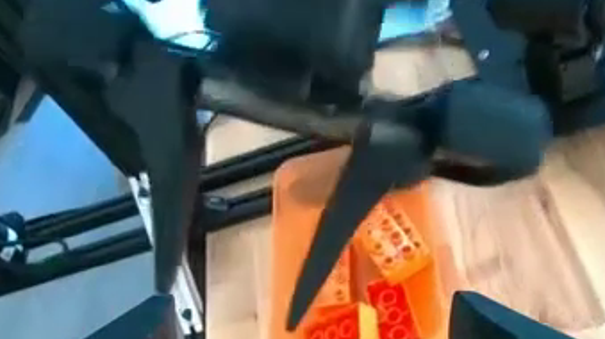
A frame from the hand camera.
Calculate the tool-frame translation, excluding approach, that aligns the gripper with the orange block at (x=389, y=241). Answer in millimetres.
right by 87 millimetres; down by 122 millimetres
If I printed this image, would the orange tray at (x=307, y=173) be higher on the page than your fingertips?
yes
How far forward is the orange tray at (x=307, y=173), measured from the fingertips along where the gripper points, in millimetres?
~397 millimetres
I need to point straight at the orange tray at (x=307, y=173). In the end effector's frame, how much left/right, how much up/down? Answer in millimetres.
right by 27 millimetres; down by 88 millimetres
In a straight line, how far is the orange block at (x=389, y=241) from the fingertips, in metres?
~0.356 metres
